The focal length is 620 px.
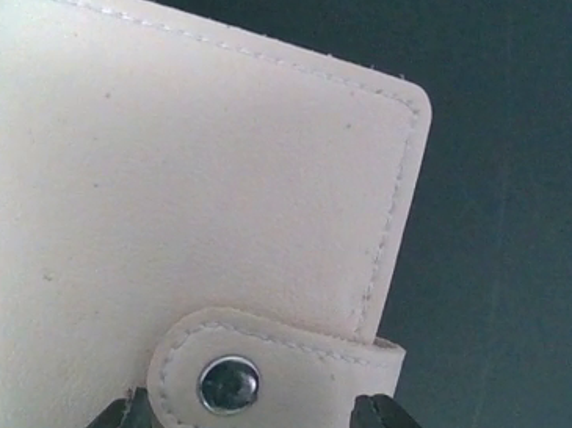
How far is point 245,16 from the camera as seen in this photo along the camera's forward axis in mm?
111

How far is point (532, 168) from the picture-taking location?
0.138 metres

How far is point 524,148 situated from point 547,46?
2.2 centimetres

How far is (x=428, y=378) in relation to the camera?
5.25 inches

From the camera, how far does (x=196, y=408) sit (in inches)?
3.89

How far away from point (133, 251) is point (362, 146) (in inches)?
1.67

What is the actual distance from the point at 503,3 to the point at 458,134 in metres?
0.029

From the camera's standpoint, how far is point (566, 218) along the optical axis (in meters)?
0.142

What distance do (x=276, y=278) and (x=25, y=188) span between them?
43 millimetres

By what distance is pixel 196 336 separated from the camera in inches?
3.88

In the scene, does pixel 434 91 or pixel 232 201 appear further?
pixel 434 91

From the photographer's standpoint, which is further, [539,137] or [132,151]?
[539,137]

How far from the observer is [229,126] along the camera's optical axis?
3.94 inches

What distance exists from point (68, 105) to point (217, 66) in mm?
24

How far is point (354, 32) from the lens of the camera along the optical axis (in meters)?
0.119

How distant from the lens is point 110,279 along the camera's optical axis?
98 mm

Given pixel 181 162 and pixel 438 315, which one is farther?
pixel 438 315

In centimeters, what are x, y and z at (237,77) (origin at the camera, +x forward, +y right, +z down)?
(10.0, -0.8, -2.2)

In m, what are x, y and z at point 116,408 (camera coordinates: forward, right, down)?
(0.084, -0.024, 0.027)

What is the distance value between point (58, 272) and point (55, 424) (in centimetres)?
2.5

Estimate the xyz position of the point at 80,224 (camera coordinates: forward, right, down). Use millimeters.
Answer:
(96, -33, 2)
